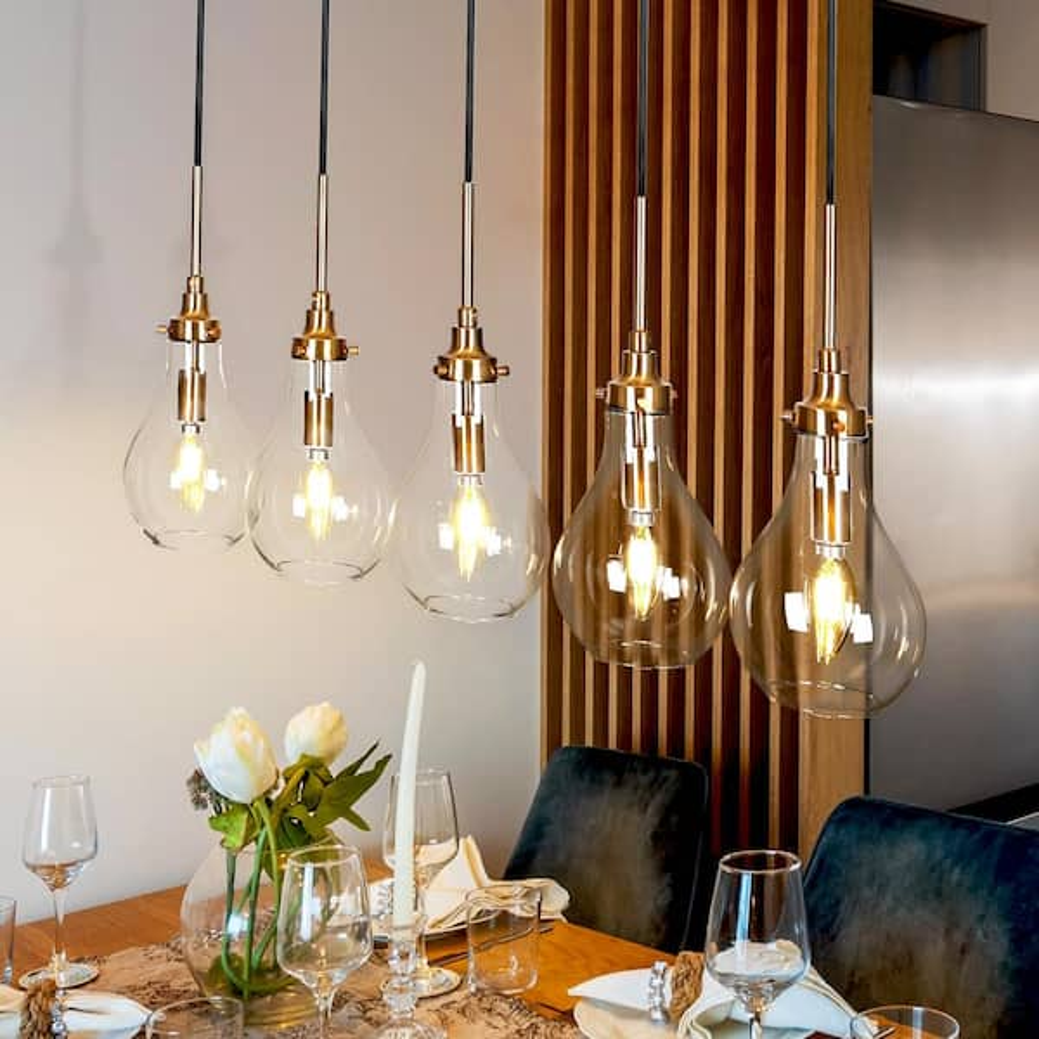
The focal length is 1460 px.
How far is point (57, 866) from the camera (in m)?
1.790
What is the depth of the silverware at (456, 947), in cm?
197.4
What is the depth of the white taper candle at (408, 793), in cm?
171.3
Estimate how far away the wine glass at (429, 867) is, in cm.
188.1
